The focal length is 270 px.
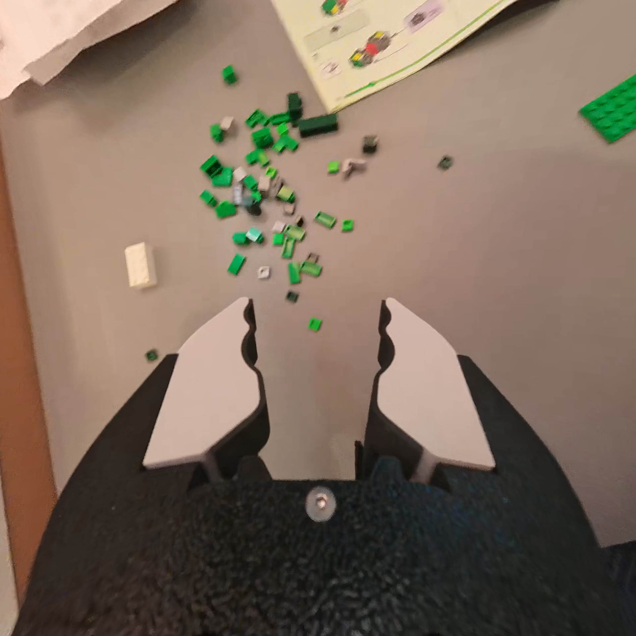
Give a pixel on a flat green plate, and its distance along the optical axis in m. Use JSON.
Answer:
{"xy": [612, 113], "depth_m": 0.185}

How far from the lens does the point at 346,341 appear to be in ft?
0.636

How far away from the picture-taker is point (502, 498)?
0.054 metres

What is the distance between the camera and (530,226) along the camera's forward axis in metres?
0.186

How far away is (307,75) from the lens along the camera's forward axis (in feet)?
0.730

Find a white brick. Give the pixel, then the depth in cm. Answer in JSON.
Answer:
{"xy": [140, 265], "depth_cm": 20.9}

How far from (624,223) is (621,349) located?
84mm

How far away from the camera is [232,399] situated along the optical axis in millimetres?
74

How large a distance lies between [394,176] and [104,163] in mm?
253

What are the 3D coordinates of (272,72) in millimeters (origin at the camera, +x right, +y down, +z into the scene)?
(-39, -209, 227)

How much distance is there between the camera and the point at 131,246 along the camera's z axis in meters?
0.214

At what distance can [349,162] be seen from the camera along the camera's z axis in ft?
0.659

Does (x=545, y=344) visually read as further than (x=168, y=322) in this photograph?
No

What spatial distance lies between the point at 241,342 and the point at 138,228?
0.656 ft

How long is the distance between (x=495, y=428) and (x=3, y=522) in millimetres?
297

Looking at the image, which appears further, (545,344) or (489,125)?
(489,125)

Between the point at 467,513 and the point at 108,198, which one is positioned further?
the point at 108,198

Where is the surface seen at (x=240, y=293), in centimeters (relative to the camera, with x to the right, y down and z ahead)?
(-6.1, -1.9, 20.9)

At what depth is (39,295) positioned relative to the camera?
0.231m
